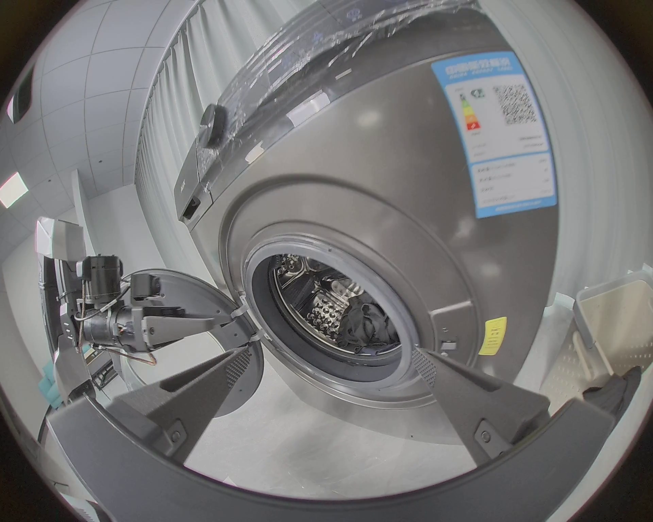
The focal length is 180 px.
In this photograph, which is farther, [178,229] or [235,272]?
[178,229]

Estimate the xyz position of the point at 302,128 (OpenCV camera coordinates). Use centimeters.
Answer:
(-2.2, -11.4, 13.0)

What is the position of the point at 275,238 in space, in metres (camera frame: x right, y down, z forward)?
(-0.066, -0.028, 0.221)

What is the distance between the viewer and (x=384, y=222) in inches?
5.67

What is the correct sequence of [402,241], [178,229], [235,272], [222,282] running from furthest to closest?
[178,229], [222,282], [235,272], [402,241]

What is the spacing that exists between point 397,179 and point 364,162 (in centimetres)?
2.9

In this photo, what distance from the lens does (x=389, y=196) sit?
129 millimetres

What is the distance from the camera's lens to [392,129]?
4.02 inches

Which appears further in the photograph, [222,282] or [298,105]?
[222,282]

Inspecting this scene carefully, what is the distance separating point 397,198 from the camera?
12.7cm

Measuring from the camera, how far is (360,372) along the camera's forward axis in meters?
0.324

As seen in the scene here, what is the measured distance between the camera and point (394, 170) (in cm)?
11.7

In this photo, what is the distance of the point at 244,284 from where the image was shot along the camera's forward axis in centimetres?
33.2

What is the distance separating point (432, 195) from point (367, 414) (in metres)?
0.492

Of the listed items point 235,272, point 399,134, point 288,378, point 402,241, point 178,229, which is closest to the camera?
point 399,134

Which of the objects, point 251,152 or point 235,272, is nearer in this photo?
point 251,152

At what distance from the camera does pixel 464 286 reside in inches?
5.07

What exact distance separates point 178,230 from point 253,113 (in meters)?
2.296

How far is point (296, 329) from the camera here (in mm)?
421

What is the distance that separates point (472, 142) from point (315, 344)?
1.498 ft

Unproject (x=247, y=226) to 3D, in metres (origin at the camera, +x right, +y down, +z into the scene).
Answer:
(-0.120, -0.051, 0.247)

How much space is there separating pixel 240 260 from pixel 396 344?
34.5 cm

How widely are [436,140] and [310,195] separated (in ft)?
0.389
